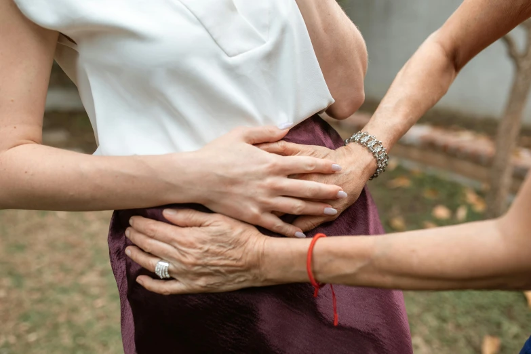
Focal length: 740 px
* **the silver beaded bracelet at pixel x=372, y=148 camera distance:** 97.3 cm.
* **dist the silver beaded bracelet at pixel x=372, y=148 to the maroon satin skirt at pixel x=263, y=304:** 25.8 cm.
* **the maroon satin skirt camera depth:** 87.2 cm.
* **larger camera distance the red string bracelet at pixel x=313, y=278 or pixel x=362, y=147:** Pixel x=362, y=147.
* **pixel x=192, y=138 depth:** 88.9 cm.
